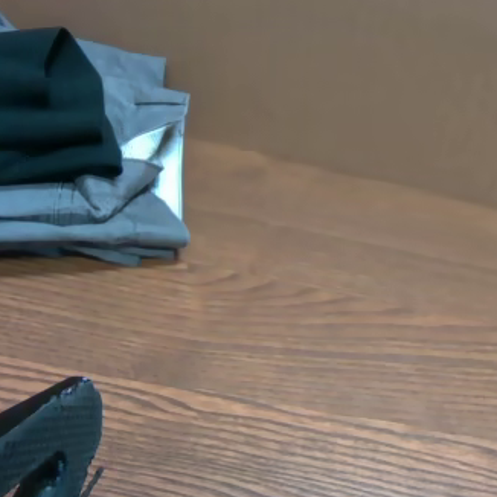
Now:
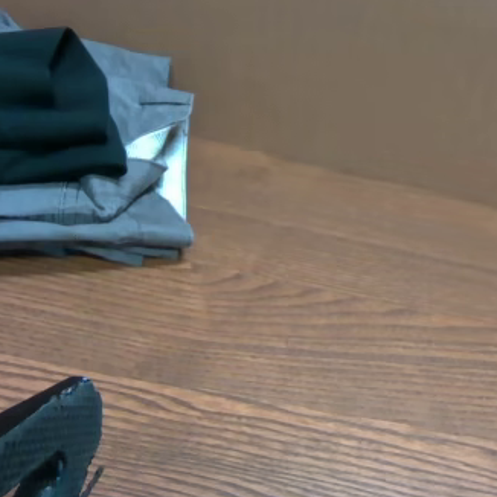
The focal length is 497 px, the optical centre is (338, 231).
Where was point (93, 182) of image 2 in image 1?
[89, 182]
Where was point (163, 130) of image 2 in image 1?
[159, 130]
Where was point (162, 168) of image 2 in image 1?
[158, 168]
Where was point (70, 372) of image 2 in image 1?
[66, 373]
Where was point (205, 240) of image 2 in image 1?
[200, 240]
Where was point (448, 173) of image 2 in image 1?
[445, 172]
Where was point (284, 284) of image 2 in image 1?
[280, 284]
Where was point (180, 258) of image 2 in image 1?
[176, 258]
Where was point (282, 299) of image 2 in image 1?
[278, 299]
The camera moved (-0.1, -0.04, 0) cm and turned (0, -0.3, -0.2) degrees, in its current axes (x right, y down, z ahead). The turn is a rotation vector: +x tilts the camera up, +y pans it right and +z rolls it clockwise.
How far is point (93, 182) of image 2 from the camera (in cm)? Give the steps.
Same point in image 1: (89, 182)
Lens distortion: small
Corrected for the turn = (89, 182) rotated by (0, 0.3, 0.2) degrees = (92, 181)
Parallax in x = 92 - 93 = -1 px, too small to triangulate
Depth by eye ≈ 34.9 cm
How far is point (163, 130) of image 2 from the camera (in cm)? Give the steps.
Same point in image 1: (159, 130)
Lens distortion: small
Corrected for the turn = (159, 130) rotated by (0, 0.3, 0.2) degrees = (162, 130)
Parallax in x = 162 - 163 = -1 px, too small to triangulate
Depth by eye ≈ 42.8 cm
